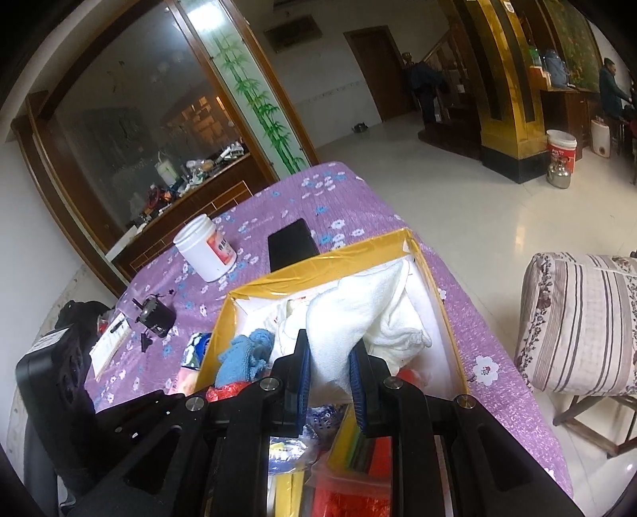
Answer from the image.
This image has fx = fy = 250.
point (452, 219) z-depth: 1.44 m
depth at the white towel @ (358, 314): 0.11 m
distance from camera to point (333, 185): 0.52 m
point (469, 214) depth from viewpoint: 1.40 m
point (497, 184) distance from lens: 1.48 m
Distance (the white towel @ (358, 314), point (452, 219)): 1.61 m
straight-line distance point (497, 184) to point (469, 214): 0.49 m
